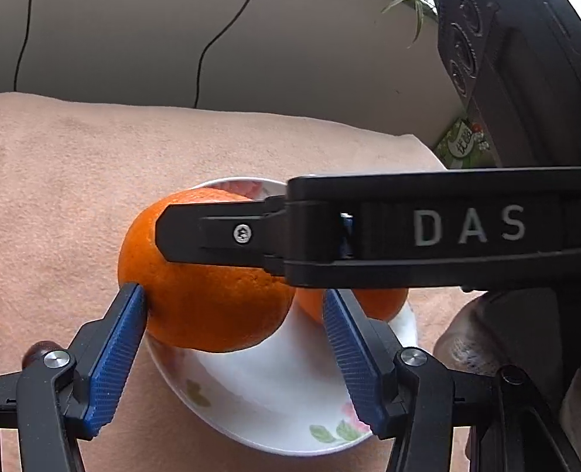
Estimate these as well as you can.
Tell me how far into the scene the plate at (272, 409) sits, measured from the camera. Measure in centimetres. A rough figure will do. Approx. 17 centimeters.
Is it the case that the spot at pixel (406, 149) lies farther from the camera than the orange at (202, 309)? Yep.
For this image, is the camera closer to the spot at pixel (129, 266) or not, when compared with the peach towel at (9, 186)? Yep.
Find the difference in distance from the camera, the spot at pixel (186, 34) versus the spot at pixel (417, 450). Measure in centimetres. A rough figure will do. Approx. 31 centimeters.
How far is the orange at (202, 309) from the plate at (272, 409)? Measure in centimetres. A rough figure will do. Approx. 9 centimeters.
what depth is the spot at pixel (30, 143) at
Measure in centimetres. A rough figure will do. Approx. 20 centimeters.
